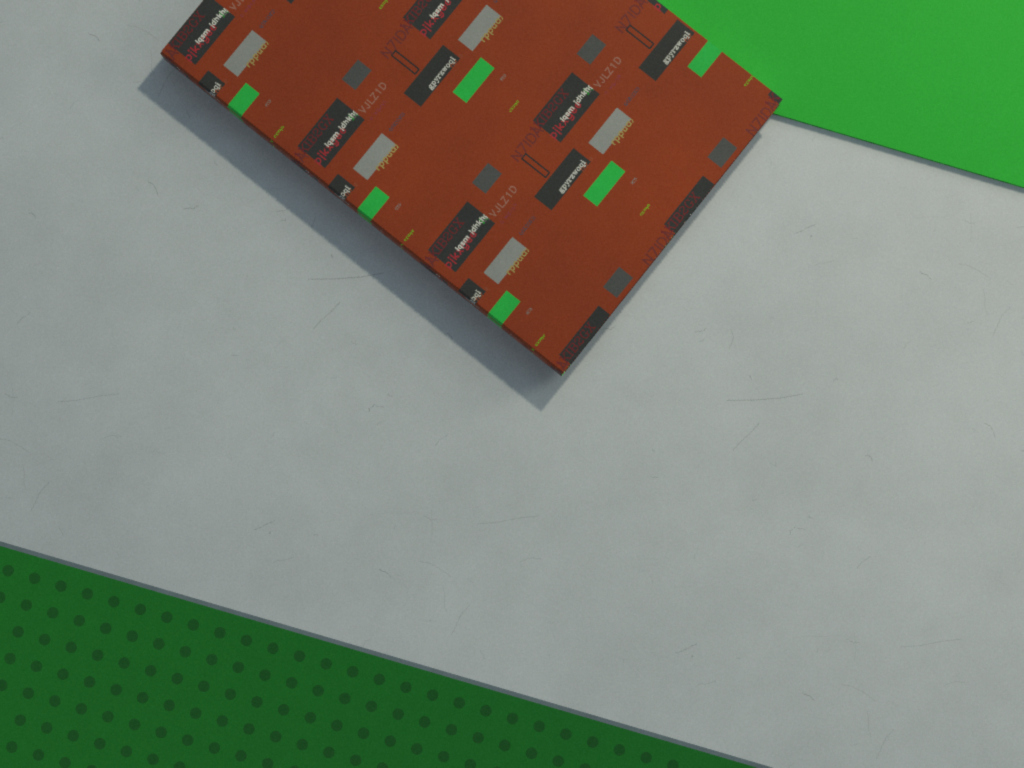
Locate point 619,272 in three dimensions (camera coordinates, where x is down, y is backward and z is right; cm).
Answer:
(-4.7, -92.2, 4.5)

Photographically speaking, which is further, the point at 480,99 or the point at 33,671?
the point at 33,671

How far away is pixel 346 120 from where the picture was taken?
0.927 metres

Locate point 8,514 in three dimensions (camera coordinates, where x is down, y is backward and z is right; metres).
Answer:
(0.055, -0.929, -0.212)

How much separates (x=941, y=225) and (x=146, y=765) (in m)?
0.805

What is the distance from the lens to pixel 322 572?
92.7cm

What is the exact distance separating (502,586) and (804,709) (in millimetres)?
136

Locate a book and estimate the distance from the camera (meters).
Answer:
[492,135], 0.926 meters

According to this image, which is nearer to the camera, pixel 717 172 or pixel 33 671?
pixel 717 172

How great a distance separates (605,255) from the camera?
923 mm

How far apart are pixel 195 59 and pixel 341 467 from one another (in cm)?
18.2

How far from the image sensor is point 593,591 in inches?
36.48

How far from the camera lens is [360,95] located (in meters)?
0.928

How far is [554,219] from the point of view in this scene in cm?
92.4

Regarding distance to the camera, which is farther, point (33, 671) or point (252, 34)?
point (33, 671)

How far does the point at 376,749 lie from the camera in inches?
60.21

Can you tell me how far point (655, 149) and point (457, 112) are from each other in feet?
0.277

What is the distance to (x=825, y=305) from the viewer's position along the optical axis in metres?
0.936
